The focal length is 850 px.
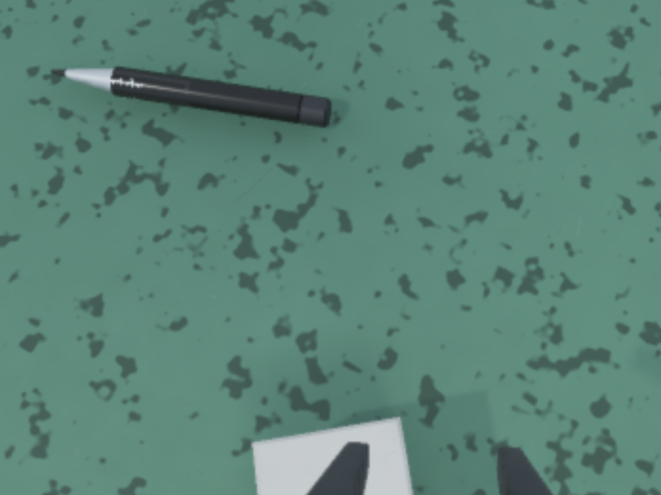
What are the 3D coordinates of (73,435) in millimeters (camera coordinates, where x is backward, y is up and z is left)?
(-295, -63, 85)

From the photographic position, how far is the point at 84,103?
0.339 metres

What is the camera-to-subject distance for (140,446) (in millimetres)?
291

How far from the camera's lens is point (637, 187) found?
1.014 ft

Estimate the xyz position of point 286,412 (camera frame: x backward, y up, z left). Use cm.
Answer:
(-29.1, -5.6, 1.4)

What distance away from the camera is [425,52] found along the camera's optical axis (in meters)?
0.336

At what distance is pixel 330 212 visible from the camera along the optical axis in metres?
0.315

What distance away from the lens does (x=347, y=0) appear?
0.347 metres

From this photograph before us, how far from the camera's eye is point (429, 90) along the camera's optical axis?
1.083 ft

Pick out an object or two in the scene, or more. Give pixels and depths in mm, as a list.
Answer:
- marker [206,94]: 324 mm

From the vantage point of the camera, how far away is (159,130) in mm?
333
